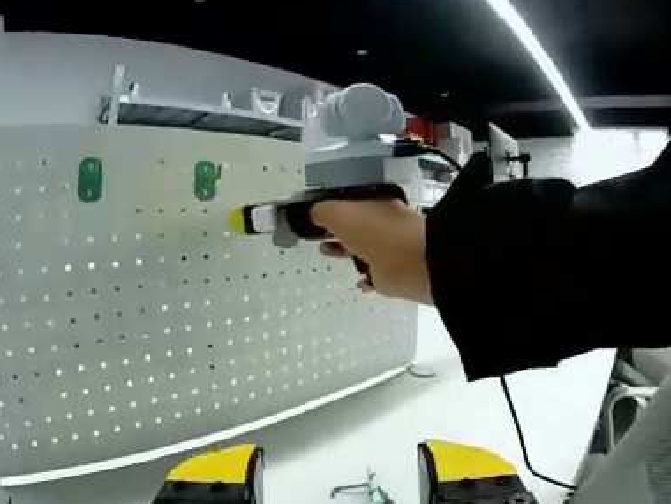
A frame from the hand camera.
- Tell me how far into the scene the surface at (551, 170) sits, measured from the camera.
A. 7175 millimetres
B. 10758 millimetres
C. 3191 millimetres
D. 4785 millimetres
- D.
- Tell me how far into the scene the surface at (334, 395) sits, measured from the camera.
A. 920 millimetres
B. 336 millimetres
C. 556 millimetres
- C.
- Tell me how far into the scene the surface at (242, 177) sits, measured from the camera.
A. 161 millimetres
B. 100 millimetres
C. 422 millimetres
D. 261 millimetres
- C.
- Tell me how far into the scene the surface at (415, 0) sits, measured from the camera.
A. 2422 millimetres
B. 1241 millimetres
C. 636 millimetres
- A.
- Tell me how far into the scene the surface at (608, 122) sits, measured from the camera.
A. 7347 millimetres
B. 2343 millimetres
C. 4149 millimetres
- C.
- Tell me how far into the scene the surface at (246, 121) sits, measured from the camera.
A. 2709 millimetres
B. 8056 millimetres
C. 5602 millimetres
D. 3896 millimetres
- A.
